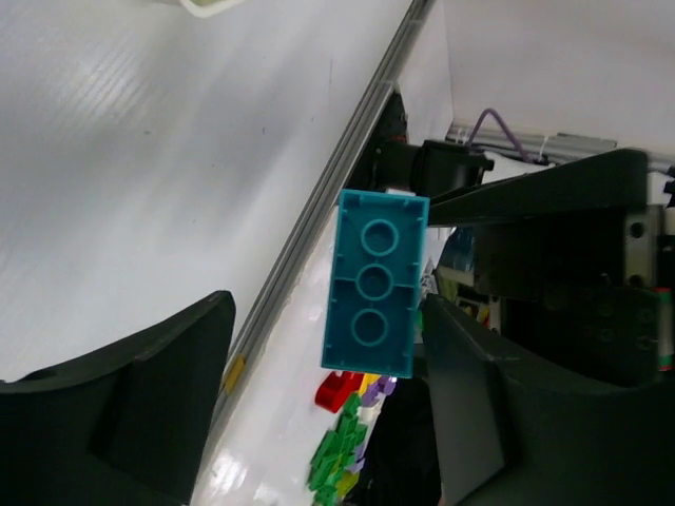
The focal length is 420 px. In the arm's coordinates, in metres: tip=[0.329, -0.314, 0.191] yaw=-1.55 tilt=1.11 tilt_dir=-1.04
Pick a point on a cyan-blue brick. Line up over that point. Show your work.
Cyan-blue brick: at (374, 286)
Where the gripper would land: (320, 303)
Offset right in the image ≈ 0.013 m
Offset up in the image ≈ 0.005 m
Image right, in the arm's axes = (cos(yaw), sin(yaw)) = (cos(-1.55), sin(-1.55)) = (0.021, -1.000)
Image up, in the arm's axes = (-sin(yaw), cos(yaw)) = (1.000, 0.021)
Move = offset right × image right + offset up × image up = 0.013 × (0.021, -1.000) + 0.005 × (1.000, 0.021) = (0.005, -0.013) m
Goal = tip + move = (0.329, -0.314) + (0.005, -0.013) = (0.334, -0.327) m
Length of the move = √(0.005² + (-0.013)²) = 0.014 m
Already lined up (within 0.02 m)? 0.014 < 0.02, so yes
